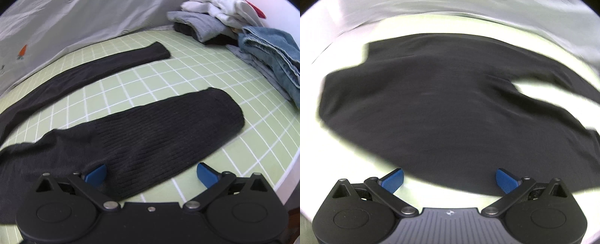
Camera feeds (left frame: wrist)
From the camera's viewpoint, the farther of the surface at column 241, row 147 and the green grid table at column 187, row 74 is the green grid table at column 187, row 74.
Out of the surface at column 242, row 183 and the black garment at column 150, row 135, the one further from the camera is the black garment at column 150, row 135.
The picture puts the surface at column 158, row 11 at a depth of 416 mm.
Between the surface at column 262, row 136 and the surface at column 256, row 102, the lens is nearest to the surface at column 262, row 136.
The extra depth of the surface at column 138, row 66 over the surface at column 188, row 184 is 150 mm.
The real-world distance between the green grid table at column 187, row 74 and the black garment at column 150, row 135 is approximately 165 mm.
